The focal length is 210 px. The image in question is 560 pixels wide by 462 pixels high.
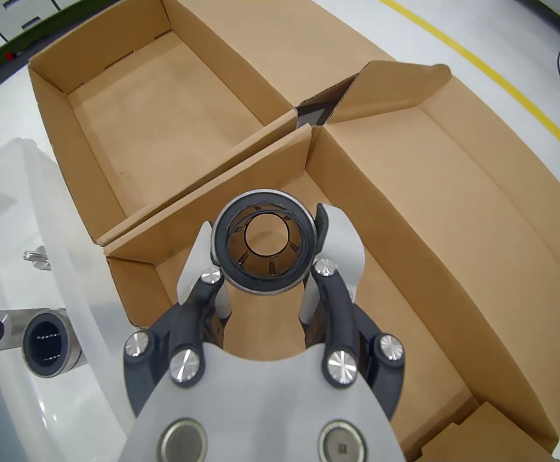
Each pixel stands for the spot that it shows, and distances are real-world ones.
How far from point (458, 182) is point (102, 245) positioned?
1.172 feet

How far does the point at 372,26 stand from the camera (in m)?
1.172

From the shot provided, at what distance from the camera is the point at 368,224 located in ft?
0.669

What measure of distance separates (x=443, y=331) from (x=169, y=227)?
26.8 centimetres

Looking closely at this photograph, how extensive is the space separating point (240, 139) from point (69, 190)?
7.20 inches

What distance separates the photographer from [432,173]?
207mm

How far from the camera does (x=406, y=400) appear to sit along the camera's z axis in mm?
183

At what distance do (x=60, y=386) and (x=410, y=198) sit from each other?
1.314ft

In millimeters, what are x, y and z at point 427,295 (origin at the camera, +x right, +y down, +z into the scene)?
(135, 65, 181)

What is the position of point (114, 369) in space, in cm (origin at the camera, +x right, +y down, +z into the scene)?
(-9.7, 8.8, 11.9)

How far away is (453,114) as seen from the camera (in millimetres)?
273

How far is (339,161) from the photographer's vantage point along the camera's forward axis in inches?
7.62

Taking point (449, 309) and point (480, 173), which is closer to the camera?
point (449, 309)

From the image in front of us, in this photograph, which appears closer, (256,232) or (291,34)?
(256,232)

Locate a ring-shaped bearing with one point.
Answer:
[305, 244]

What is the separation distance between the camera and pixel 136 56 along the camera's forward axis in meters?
0.320

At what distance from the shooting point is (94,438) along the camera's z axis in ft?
0.612

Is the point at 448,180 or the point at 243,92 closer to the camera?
the point at 448,180
